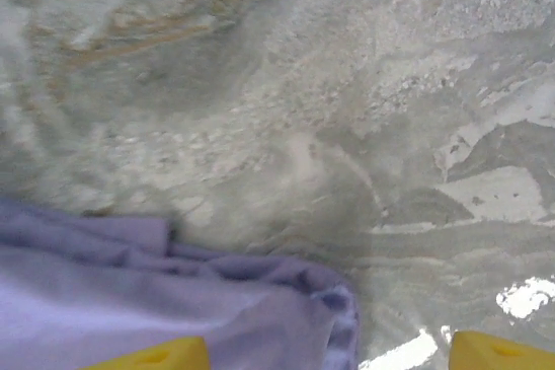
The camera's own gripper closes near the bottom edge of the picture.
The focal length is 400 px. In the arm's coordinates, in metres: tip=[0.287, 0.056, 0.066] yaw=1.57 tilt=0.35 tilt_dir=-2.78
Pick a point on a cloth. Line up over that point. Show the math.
Cloth: at (224, 315)
Spot straight below the gripper: (344, 295)
Offset right in the image ≈ -0.038 m
Offset up in the image ≈ -0.004 m
Image right, in the arm's axes = (cos(yaw), sin(yaw)) = (cos(1.57), sin(1.57)) = (0.001, 1.000)
Image up, in the arm's axes = (-sin(yaw), cos(yaw)) = (-1.000, 0.001)
Move = offset right × image right + offset up × image up = -0.038 × (0.001, 1.000) + (-0.004) × (-1.000, 0.001) = (0.004, -0.038) m
Goal = tip + move = (0.287, 0.056) + (0.004, -0.038) = (0.291, 0.018) m
Length of the move = √(0.004² + (-0.038)²) = 0.038 m
Lined up to begin with (within 0.02 m)? 0.038 ≥ 0.02, so no
